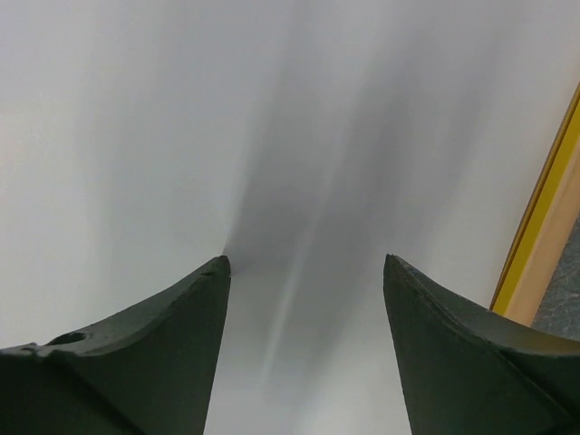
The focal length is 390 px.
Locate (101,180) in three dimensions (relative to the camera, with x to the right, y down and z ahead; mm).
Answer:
(-67, -13, 143)

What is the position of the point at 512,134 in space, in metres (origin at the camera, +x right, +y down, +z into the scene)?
(0.092, -0.034, 0.156)

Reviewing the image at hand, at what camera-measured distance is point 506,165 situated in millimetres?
158

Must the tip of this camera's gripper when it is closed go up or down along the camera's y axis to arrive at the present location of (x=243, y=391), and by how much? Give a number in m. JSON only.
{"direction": "down", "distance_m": 0.057}

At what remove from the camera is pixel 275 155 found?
5.91 inches

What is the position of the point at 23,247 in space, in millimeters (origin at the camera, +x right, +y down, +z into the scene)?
(-95, 11, 143)

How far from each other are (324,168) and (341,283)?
4.9 centimetres

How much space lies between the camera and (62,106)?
136mm

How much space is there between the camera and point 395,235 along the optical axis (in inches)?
6.39

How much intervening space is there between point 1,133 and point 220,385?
0.124 m

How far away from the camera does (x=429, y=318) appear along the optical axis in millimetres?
91

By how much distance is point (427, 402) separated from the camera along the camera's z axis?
94 mm

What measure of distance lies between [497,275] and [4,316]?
0.198m

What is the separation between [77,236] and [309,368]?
0.107 meters

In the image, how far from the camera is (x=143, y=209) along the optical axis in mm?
147

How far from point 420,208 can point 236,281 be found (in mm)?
81

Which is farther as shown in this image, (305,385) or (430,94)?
(305,385)

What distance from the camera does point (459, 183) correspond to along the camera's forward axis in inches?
6.26

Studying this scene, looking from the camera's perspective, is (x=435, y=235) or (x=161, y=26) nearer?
(x=161, y=26)

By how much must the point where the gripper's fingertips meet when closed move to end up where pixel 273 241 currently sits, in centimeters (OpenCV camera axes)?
(-1.3, -0.8, 0.8)

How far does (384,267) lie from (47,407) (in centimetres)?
12.1

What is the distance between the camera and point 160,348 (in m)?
0.082

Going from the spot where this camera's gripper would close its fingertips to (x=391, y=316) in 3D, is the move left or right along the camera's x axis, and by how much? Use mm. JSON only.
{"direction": "right", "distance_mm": 29}

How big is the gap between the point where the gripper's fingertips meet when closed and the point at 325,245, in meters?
0.015

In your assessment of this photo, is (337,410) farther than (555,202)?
Yes
